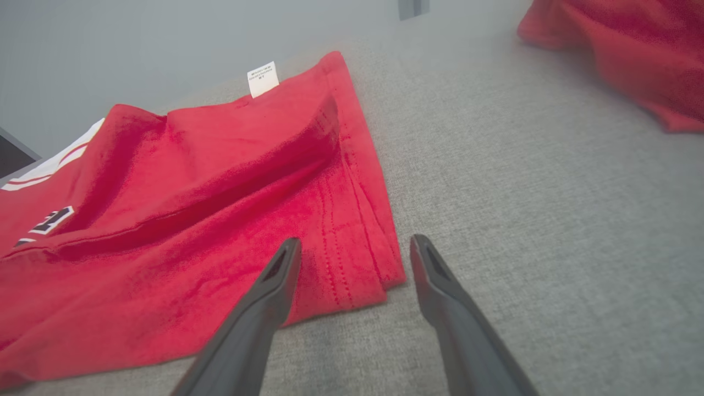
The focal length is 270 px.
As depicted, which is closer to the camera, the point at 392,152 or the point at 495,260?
the point at 495,260

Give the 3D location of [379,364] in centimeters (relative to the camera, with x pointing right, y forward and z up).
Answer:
(1.0, 9.5, -5.0)

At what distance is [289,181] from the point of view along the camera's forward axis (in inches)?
5.62

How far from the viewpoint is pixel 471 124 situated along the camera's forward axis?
15.2cm

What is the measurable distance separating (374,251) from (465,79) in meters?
0.143

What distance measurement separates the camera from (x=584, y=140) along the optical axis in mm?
128

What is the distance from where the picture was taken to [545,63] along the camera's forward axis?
0.171 meters

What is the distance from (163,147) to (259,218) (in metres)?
0.139

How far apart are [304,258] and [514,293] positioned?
8.4 centimetres

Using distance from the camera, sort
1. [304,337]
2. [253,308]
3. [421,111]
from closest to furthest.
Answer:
[253,308] → [304,337] → [421,111]

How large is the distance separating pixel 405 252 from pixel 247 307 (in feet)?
0.221

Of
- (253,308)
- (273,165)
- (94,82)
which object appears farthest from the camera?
(94,82)

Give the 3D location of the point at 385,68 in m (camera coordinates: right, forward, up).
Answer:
(0.027, 0.218, 0.124)

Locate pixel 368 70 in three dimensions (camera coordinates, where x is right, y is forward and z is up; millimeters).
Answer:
(13, 222, 125)

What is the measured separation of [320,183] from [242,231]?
4.7 cm

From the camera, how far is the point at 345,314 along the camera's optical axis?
0.106 m

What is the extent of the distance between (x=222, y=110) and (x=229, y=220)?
0.412 ft

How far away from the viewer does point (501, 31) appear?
0.698ft

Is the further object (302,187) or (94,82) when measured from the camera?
(94,82)

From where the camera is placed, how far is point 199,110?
21.8 centimetres

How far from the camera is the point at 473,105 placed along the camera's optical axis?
16.2 cm

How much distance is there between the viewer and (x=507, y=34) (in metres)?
0.207

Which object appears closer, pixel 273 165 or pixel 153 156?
pixel 273 165
